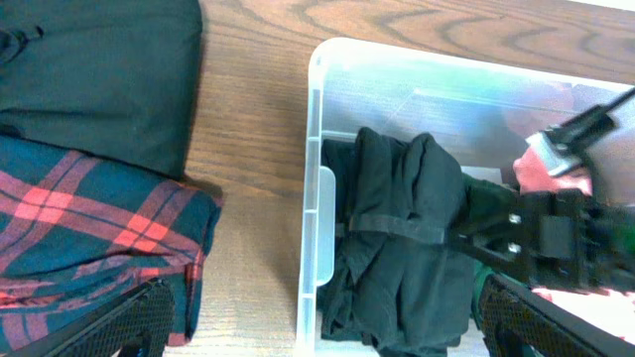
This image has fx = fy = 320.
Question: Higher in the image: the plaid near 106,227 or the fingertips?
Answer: the plaid near 106,227

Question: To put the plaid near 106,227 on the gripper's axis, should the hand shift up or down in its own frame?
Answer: down

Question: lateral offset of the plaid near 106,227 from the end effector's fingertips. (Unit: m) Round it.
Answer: 0.17 metres to the left

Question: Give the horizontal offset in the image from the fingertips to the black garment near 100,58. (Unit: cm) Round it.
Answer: 20 centimetres to the left

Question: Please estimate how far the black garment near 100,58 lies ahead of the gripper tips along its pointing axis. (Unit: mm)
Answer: around 244 millimetres

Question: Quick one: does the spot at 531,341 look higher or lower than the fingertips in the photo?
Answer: lower

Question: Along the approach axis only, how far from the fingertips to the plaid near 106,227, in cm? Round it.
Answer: around 14 centimetres

